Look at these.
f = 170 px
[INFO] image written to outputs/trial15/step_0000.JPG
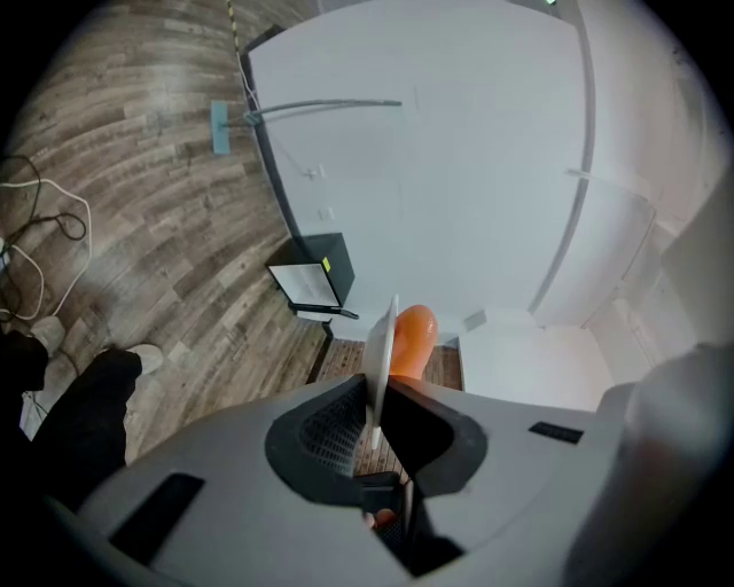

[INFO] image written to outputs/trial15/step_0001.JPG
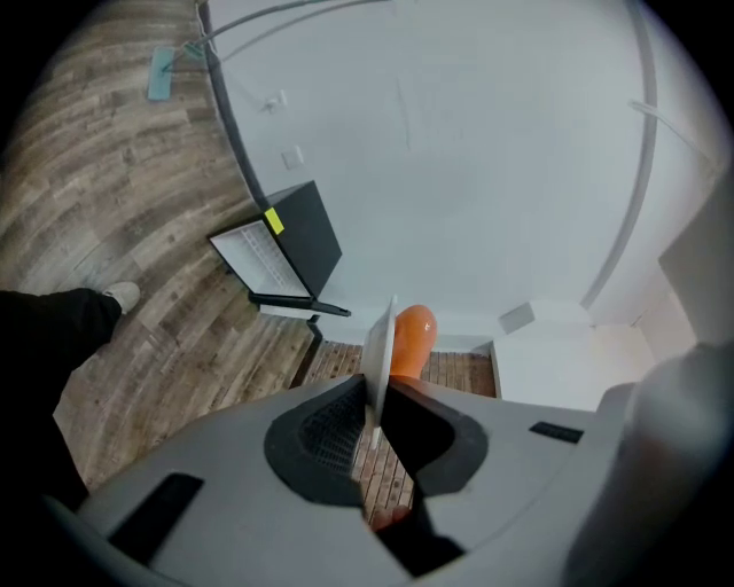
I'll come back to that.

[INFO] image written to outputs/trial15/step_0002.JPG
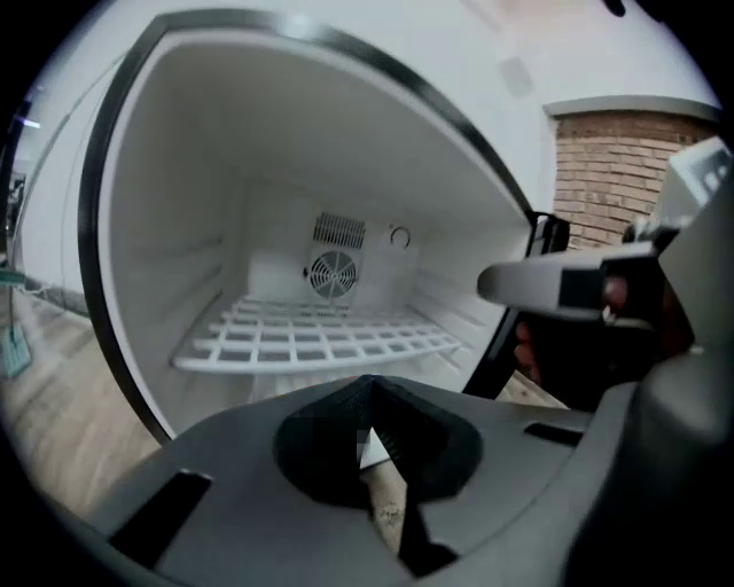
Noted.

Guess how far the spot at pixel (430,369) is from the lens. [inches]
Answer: 12.0
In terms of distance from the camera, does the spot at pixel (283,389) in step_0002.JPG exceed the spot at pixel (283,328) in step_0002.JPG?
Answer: yes
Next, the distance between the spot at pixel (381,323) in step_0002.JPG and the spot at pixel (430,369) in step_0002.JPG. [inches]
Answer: 5.7
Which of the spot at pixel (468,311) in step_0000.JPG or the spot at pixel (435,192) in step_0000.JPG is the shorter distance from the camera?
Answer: spot at pixel (435,192) in step_0000.JPG
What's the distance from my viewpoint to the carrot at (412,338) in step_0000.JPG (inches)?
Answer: 4.2
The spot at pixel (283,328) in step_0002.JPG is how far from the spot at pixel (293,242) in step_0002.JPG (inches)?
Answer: 5.6
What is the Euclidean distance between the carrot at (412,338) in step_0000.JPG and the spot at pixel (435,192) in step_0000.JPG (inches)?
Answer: 42.6
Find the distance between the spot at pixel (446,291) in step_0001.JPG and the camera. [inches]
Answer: 39.2
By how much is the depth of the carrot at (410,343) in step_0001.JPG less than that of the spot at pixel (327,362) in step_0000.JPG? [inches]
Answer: 62.3
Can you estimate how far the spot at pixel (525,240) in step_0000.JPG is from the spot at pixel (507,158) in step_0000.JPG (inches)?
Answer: 22.2
